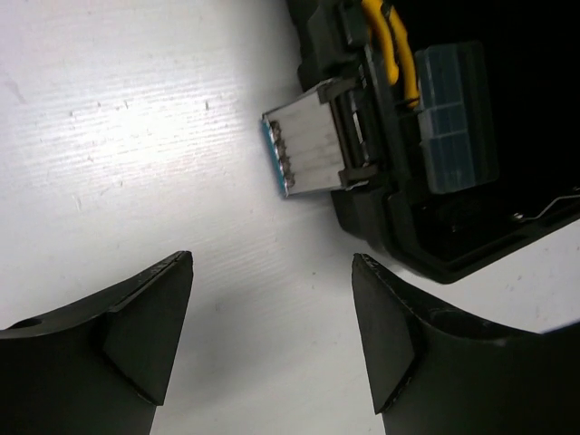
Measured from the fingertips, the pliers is 22.9 cm away.
